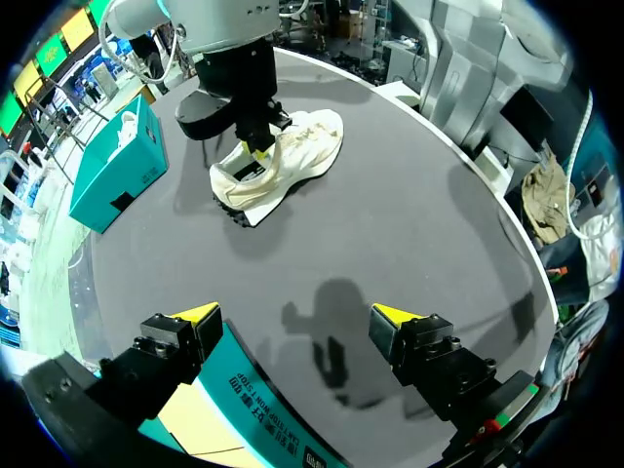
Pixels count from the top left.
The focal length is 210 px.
Given the point at (x=392, y=92) and the point at (x=247, y=154), the farther one from the lens is the point at (x=392, y=92).
Subtracting the depth of the point at (x=330, y=383) from that of the point at (x=223, y=313) gives 5 cm.
Looking through the camera, the point at (x=333, y=218) is about 34 cm away.
The depth of the point at (x=427, y=279) is 29 cm.
The camera sees the point at (x=277, y=357) at a depth of 27 cm.
The segment joining the point at (x=223, y=313) and the point at (x=392, y=92) has a length of 115 cm.
